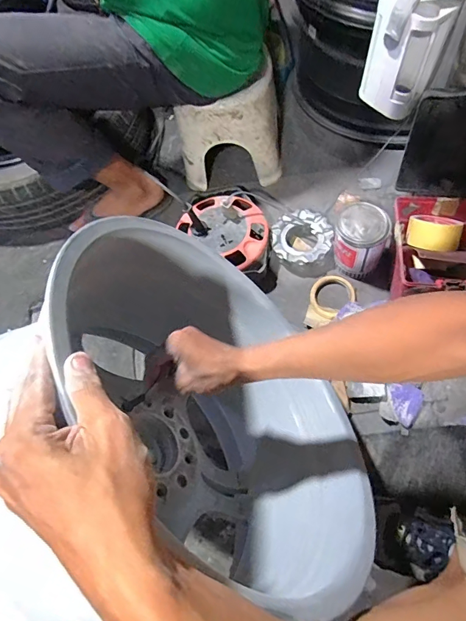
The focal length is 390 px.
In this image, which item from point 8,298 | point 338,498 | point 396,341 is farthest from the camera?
point 8,298

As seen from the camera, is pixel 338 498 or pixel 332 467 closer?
pixel 338 498

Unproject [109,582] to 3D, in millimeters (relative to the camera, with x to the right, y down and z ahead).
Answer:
(-56, 129, 202)

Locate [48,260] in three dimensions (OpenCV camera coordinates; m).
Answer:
(-0.423, -0.124, 0.969)

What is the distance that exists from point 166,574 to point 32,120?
2.327ft

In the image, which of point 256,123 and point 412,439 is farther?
point 256,123

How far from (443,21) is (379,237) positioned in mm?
341

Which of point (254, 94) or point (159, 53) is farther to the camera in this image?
point (254, 94)

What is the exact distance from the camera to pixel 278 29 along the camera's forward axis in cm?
102.3

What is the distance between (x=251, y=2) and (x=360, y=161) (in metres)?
0.438

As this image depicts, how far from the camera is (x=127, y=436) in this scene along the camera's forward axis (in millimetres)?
237

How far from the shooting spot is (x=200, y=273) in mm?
604

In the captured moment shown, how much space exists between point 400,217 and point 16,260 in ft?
2.821

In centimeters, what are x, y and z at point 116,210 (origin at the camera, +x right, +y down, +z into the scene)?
(-26.5, -24.0, 94.5)

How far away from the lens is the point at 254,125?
80.3 centimetres

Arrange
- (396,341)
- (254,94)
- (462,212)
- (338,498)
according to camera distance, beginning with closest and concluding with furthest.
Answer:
(396,341), (338,498), (462,212), (254,94)

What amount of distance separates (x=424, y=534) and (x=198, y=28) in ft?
2.777

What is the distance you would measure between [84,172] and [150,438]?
526 millimetres

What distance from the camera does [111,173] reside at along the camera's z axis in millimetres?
825

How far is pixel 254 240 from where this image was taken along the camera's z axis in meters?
0.788

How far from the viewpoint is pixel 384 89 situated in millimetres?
557

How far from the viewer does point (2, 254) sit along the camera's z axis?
0.977m

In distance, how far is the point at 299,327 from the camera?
30.43 inches
